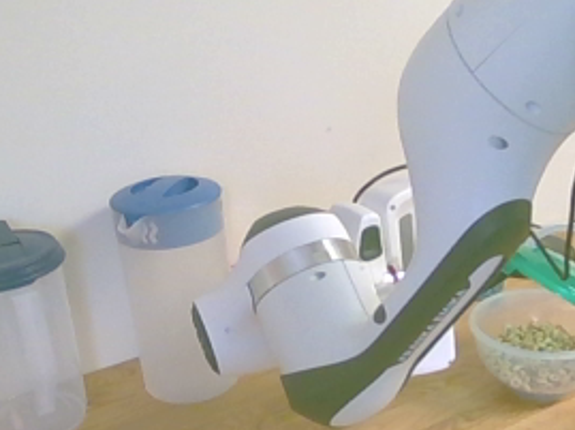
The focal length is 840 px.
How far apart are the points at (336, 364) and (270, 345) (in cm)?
11.8
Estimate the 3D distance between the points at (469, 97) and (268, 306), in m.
0.256
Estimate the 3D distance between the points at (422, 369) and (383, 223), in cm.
16.8
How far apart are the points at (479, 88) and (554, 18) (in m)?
0.056
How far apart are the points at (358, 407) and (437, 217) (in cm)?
17.8
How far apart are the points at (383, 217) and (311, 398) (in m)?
0.210
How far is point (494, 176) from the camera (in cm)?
51.2
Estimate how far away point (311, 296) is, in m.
0.648
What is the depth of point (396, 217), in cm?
78.6
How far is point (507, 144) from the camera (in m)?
0.498
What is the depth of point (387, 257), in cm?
78.2
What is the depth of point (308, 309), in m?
0.646
